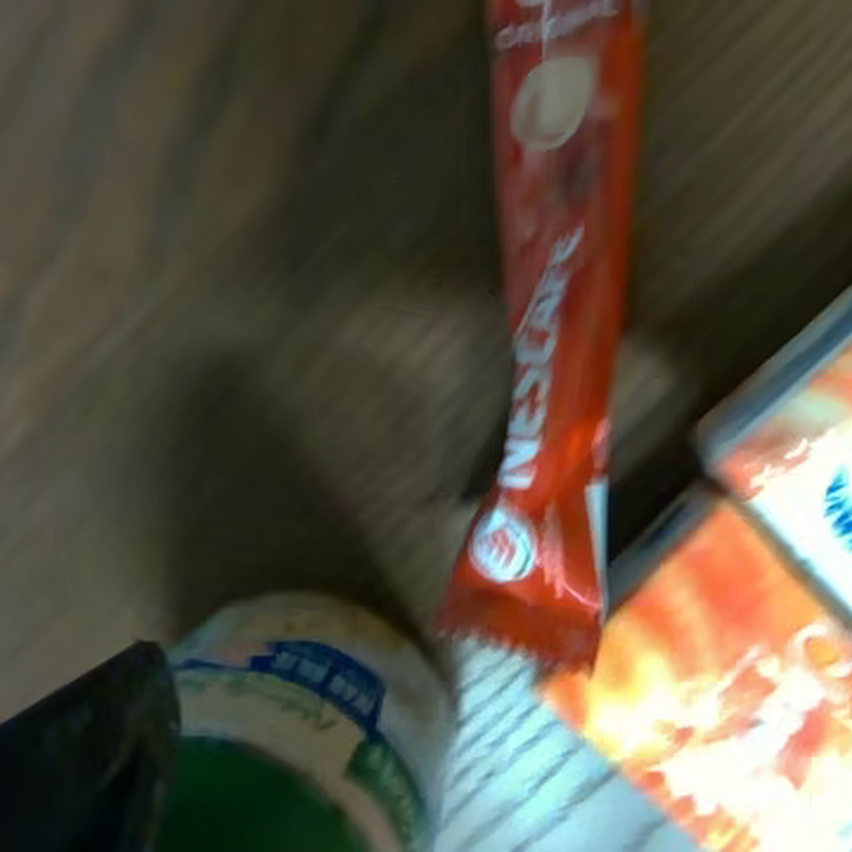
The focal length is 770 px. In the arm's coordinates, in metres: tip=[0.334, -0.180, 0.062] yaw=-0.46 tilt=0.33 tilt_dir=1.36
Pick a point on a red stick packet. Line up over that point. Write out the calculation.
Red stick packet: pixel (526, 583)
Spot straight below the gripper: (521, 596)
Error right in the picture ~ 0.000 m
Error up in the picture ~ 0.002 m
Picture right, in the arm's axes = (cos(yaw), sin(yaw)) = (cos(-0.46), sin(-0.46)) = (0.896, -0.444)
Picture up, in the arm's axes = (-sin(yaw), cos(yaw)) = (0.444, 0.896)
Move = error right * picture right + error up * picture up = 0.000 * (0.896, -0.444) + 0.002 * (0.444, 0.896) = (0.001, 0.002) m
Target = tip + move = (0.334, -0.180) + (0.001, 0.002) = (0.335, -0.178) m
Distance to move = sqrt(0.001**2 + 0.002**2) = 0.002 m
Lined up before the move (within 0.02 m)? 0.002 < 0.02, so yes
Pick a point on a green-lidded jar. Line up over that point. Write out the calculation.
Green-lidded jar: pixel (311, 694)
Spot straight below the gripper: (521, 596)
Error right in the picture ~ -0.032 m
Error up in the picture ~ -0.010 m
Picture right, in the arm's axes = (cos(yaw), sin(yaw)) = (cos(-0.46), sin(-0.46)) = (0.896, -0.444)
Picture up, in the arm's axes = (-sin(yaw), cos(yaw)) = (0.444, 0.896)
Move = error right * picture right + error up * picture up = -0.032 * (0.896, -0.444) + (-0.010) * (0.444, 0.896) = (-0.033, 0.005) m
Target = tip + move = (0.334, -0.180) + (-0.033, 0.005) = (0.301, -0.175) m
Distance to move = sqrt((-0.033)**2 + 0.005**2) = 0.033 m
Lined up before the move (within 0.02 m)? 0.033 >= 0.02, so no
